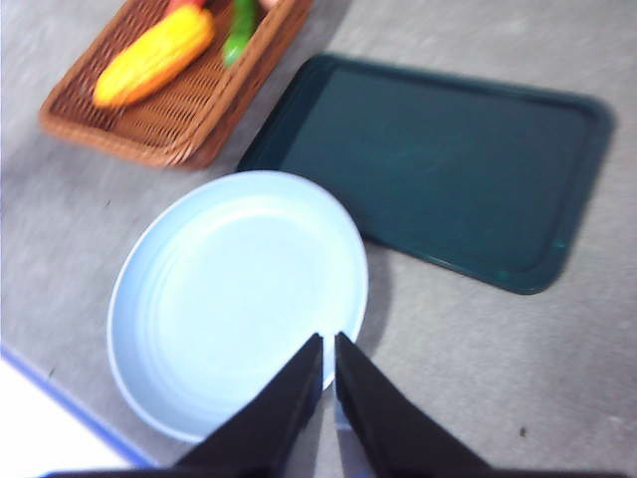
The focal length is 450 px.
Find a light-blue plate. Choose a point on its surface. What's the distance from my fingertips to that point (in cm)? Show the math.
Where the fingertips would meet: at (330, 345), depth ≈ 12.3 cm
Light-blue plate: at (251, 266), depth ≈ 35.6 cm
Forward = object depth - fingertip depth = 35.6 - 12.3 = 23.3 cm
Right of the fingertips ≈ -6.1 cm
Down from the fingertips ≈ -0.7 cm
Straight-line distance = √(forward² + right² + down²) = √(23.3² + (-6.1)² + (-0.7)²) = 24.1 cm
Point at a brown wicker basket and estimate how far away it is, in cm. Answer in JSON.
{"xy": [173, 121], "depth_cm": 44.5}
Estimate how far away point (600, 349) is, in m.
0.26
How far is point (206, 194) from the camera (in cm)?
36.0
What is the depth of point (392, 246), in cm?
32.3
